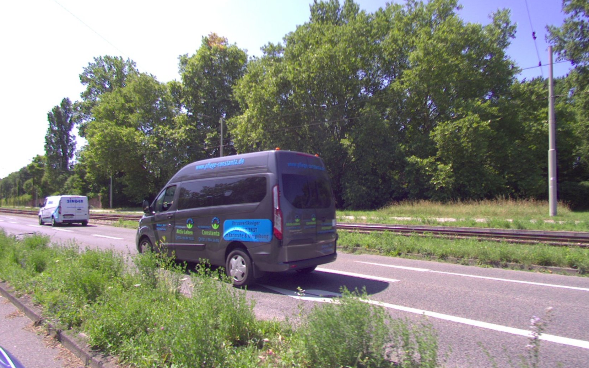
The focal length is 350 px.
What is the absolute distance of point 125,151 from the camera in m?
47.1

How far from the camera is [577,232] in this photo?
14039 millimetres

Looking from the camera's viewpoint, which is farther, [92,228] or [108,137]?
[108,137]

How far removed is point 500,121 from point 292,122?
21424 mm

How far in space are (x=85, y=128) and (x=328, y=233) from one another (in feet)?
208

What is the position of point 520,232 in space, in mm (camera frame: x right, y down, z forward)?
(9308, 1950, 14538)

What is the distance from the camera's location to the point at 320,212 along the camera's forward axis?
16.6 feet

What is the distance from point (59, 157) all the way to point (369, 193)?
87496mm

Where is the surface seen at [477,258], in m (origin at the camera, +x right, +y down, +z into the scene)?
(4.66, 1.83, 8.98)

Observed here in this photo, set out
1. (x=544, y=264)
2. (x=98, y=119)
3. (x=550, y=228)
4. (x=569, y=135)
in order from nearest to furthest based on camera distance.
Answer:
1. (x=544, y=264)
2. (x=550, y=228)
3. (x=569, y=135)
4. (x=98, y=119)

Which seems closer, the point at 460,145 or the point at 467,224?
the point at 467,224

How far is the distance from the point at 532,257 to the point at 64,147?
87.3 metres

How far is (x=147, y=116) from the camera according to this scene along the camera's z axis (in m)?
53.7

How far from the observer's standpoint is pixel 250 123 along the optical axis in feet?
124

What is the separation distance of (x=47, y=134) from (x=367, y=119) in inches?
2943

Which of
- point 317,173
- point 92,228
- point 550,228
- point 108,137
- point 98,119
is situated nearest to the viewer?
point 317,173

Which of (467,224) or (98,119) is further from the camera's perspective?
(98,119)

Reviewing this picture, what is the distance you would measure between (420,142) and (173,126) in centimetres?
3284

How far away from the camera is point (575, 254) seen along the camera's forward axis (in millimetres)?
7702

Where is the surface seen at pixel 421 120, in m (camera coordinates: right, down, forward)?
(15.97, -7.69, 44.67)

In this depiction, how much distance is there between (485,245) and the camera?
9483 mm

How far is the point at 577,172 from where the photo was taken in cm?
3910

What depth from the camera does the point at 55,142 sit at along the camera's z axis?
7504 centimetres
